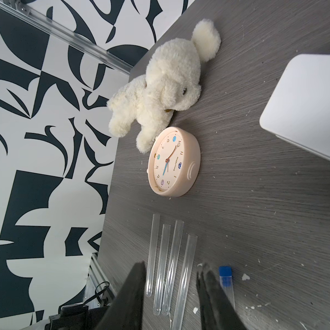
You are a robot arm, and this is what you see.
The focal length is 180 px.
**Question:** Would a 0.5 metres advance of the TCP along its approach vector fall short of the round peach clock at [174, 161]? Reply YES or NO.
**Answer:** NO

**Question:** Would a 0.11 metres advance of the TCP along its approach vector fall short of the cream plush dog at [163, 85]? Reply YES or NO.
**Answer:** YES

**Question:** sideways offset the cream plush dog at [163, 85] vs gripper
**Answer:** 1.1 inches to the left

